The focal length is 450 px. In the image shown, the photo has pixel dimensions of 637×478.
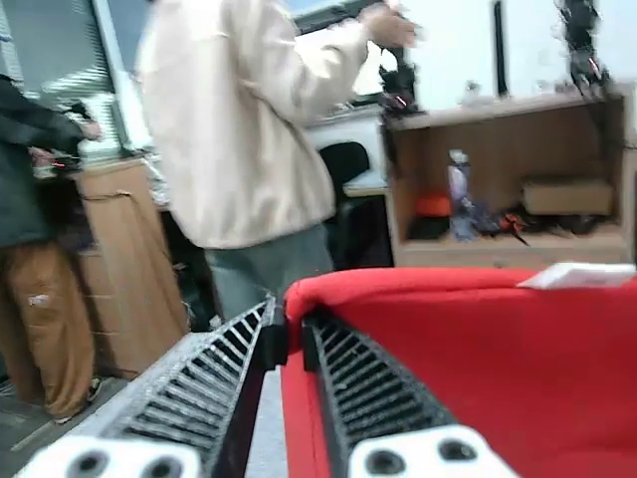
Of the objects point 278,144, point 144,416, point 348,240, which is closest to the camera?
point 144,416

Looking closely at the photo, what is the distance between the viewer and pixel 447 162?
3.886 ft

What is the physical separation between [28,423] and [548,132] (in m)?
1.96

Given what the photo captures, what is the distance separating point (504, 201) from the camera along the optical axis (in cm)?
114.1

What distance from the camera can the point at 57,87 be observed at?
2.68m

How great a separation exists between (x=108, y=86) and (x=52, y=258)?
4.726 ft

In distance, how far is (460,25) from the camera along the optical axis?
1705mm

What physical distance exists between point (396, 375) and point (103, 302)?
71.88 inches

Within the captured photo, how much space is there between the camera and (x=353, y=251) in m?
1.42

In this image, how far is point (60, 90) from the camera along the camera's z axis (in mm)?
2678

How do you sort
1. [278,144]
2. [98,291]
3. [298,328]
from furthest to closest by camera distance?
[98,291], [278,144], [298,328]

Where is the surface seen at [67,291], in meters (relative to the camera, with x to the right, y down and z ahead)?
(-0.846, 0.195, 1.599)

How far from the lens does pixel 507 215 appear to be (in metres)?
1.12

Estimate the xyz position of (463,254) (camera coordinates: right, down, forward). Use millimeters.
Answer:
(368, 45, 1075)

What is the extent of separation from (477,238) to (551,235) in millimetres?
161

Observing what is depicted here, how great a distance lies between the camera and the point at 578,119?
101.2 cm

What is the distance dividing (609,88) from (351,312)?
0.94 metres

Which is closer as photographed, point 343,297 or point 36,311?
point 343,297

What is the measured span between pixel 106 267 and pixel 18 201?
359mm

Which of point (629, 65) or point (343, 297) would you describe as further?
point (629, 65)

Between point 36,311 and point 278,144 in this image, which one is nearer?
point 278,144

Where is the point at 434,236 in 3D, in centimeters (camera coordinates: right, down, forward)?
(32.7, 0.2, 117.1)

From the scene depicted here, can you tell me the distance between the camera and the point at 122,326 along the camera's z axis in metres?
1.72
